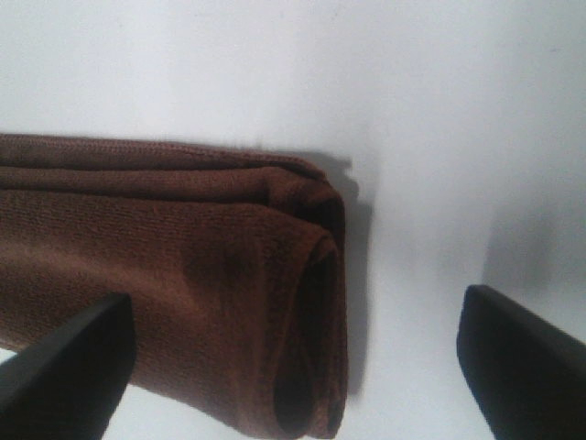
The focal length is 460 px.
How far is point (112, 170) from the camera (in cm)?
19.3
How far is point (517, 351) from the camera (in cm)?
9.4
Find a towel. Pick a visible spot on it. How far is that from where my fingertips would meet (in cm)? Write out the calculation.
Where the fingertips would meet: at (294, 323), depth ≈ 12.0 cm
Towel: at (141, 213), depth ≈ 16.7 cm
Forward = object depth - fingertip depth = 16.7 - 12.0 = 4.7 cm
Right of the fingertips ≈ -5.5 cm
Down from the fingertips ≈ -2.8 cm
Straight-line distance = sqrt(forward^2 + right^2 + down^2) = sqrt(4.7^2 + (-5.5)^2 + (-2.8)^2) = 7.8 cm
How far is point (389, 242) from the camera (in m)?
0.165
